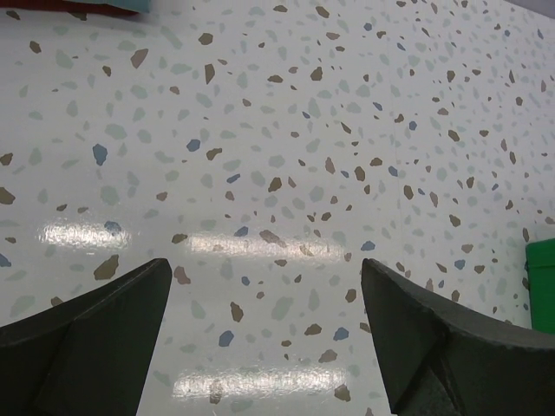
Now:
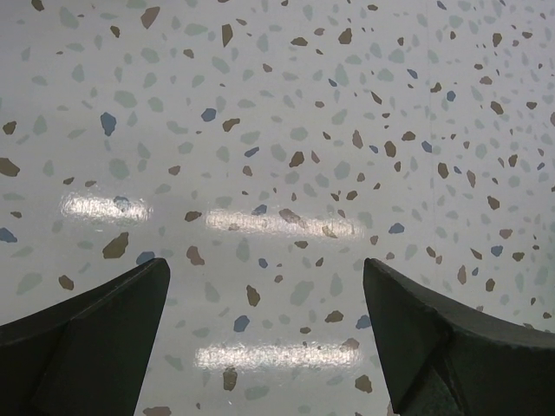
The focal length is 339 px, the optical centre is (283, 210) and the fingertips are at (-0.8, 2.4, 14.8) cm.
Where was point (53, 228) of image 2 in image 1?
[46, 252]
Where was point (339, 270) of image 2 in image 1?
[316, 286]
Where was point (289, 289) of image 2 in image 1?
[270, 304]
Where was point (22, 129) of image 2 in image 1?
[18, 160]
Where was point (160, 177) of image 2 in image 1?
[149, 202]
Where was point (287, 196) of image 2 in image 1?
[267, 218]
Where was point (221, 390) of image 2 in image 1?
[207, 403]
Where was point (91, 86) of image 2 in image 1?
[84, 120]
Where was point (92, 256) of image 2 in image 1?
[83, 277]
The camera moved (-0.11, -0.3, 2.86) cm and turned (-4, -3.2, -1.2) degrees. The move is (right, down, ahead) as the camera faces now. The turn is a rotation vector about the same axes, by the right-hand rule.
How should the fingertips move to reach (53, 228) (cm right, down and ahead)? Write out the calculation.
In image 1: (46, 252)
Lens distortion: small
With the camera's turn undone = (46, 252) rotated by (4, 3.2, 1.2) degrees = (74, 222)
Shift in x = 74 − 53 = 21 px
Pixels from centre = 74 − 283 = -209 px
Depth = (focal length × move right − pixels from centre × move ahead) ÷ shift = (339 × (-0.11) − (-209) × 2.86) ÷ 21 = (-37.29 − (-597.74)) ÷ 21 = 560.45 ÷ 21 = 26.7 cm
Right of the camera ≈ -18.3 cm
Down from the camera ≈ 1.4 cm
Offset = (right, down, depth) − fingertips = (-18.3, 1.4, 26.7) − (-0.8, 2.4, 14.8) = (-17.5, -1.0, 11.9) cm
Between the fingers? no
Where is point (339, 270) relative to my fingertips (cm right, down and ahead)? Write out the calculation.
In image 1: (316, 286)
Lens distortion: small
With the camera's turn undone = (316, 286) rotated by (4, 3.2, 1.2) degrees = (333, 263)
Shift in y = 263 − 270 = -7 px, too small to triangulate
Depth by eye ≈ 33.1 cm
Right of the camera = (x − centre x) × depth ÷ focal length = (339 − 283) × 33.1 ÷ 339 = 5.5 cm
Down from the camera = (y − centre y) × depth ÷ focal length = (270 − 210) × 33.1 ÷ 339 = 5.9 cm
Offset = (right, down, depth) − fingertips = (5.5, 5.9, 33.1) − (-0.8, 2.4, 14.8) = (6.3, 3.5, 18.3) cm
Between the fingers? no
